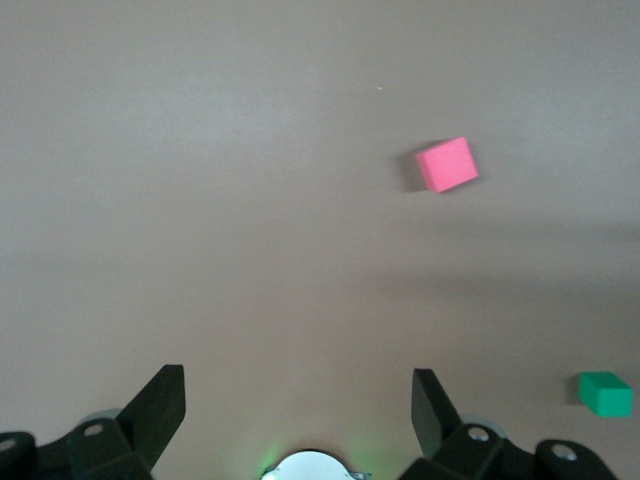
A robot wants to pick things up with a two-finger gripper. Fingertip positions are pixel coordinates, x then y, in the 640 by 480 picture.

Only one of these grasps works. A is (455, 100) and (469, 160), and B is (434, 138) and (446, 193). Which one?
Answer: B

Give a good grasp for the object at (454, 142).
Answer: [[423, 144], [465, 185]]

